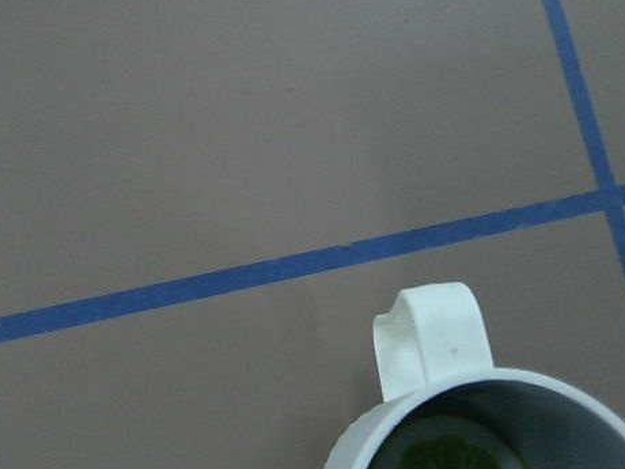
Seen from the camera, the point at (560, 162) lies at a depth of 12.1 inches.
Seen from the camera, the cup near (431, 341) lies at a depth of 7.5 inches.
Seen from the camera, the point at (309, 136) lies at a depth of 11.3 inches.
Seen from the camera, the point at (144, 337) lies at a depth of 10.3 inches.
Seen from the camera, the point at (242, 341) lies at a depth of 10.6 inches.
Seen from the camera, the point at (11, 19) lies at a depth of 10.7 inches.
